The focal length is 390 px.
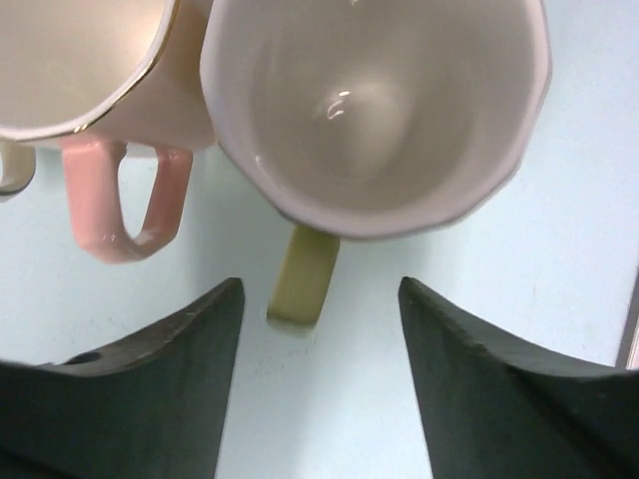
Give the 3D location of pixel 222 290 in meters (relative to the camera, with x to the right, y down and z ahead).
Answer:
(-0.033, 0.016, 0.127)

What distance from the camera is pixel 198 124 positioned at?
0.469 feet

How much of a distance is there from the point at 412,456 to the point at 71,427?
21.3 centimetres

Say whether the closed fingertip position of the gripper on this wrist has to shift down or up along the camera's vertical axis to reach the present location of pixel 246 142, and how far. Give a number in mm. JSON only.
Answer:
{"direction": "up", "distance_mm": 43}

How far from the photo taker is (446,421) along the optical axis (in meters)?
0.098

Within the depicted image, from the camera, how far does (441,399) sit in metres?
0.101

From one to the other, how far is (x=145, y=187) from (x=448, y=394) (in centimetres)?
18.5

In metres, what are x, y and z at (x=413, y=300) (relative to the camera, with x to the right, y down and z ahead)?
(0.030, 0.020, 0.131)

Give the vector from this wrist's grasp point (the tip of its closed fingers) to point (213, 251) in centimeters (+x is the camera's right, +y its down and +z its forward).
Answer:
(-5.9, -1.1, 6.4)

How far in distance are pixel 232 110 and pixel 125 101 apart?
27mm

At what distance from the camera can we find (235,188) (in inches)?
8.26

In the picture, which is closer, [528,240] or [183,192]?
[183,192]

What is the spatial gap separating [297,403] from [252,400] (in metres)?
0.026

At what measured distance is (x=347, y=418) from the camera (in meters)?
0.220

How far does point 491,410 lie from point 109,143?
0.391 ft

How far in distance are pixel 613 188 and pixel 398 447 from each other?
0.603ft

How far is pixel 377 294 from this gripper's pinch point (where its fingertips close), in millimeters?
72

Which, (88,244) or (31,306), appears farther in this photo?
(31,306)

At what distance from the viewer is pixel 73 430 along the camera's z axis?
0.176ft

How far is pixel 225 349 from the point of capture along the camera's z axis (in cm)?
12.2

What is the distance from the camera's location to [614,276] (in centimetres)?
20.8

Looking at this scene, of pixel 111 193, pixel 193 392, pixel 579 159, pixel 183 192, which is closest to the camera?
pixel 193 392

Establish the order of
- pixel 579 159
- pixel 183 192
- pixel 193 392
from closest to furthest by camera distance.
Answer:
1. pixel 193 392
2. pixel 183 192
3. pixel 579 159

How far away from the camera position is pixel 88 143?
11.0cm

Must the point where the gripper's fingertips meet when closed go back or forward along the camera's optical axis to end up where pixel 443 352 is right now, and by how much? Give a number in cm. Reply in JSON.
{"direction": "back", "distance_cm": 5.0}

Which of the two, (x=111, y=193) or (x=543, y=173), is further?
(x=543, y=173)

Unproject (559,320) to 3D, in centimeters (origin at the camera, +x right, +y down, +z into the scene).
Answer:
(12.9, 4.3, 21.1)
